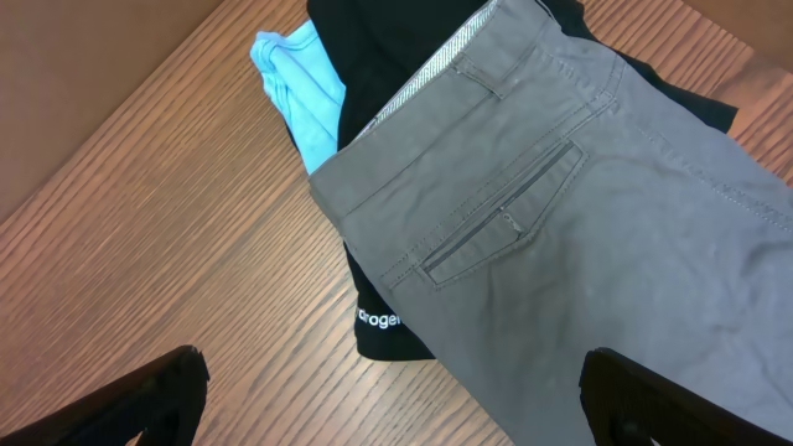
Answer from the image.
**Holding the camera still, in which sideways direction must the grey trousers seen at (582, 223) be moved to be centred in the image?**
Left

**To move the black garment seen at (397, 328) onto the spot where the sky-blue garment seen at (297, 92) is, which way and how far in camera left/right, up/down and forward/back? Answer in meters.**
Left 0.079 m, then up 0.179 m, then forward 0.037 m

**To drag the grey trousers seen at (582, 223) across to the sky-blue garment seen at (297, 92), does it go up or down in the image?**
Up

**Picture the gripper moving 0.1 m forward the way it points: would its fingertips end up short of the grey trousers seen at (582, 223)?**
Yes

